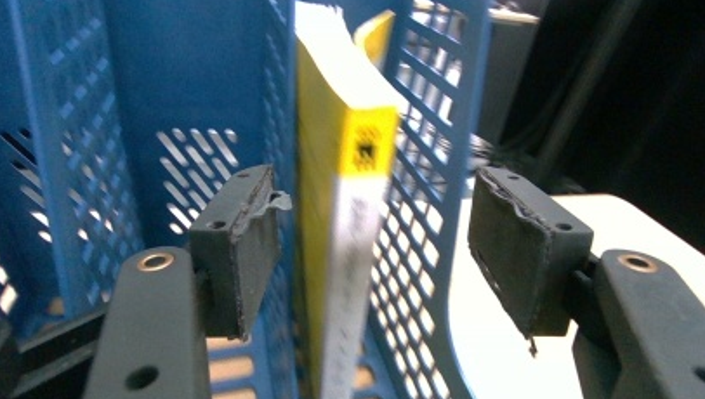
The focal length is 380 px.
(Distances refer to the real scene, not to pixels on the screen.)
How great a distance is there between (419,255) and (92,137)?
175 mm

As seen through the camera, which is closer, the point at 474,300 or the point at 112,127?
the point at 112,127

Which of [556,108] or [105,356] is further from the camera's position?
[556,108]

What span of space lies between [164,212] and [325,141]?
0.682 feet

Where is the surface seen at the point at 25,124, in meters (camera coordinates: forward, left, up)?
(0.217, 0.191, 0.044)

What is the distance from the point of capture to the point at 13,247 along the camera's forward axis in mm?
253

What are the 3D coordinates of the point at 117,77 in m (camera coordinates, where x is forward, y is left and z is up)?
(0.206, 0.130, 0.068)

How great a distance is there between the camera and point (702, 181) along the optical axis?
1.155 metres

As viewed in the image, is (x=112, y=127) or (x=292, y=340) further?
(x=112, y=127)

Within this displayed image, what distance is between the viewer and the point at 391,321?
0.264 m

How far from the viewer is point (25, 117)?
0.215 meters

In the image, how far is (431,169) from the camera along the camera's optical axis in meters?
0.204

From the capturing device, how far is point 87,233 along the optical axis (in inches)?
6.18

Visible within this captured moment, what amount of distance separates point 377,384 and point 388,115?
22.8 centimetres

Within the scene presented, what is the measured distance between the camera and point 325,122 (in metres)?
0.110

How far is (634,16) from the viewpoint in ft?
3.925

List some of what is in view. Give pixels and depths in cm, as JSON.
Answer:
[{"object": "yellow book", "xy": [344, 207], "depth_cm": 10.5}]

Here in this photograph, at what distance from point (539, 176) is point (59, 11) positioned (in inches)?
66.59
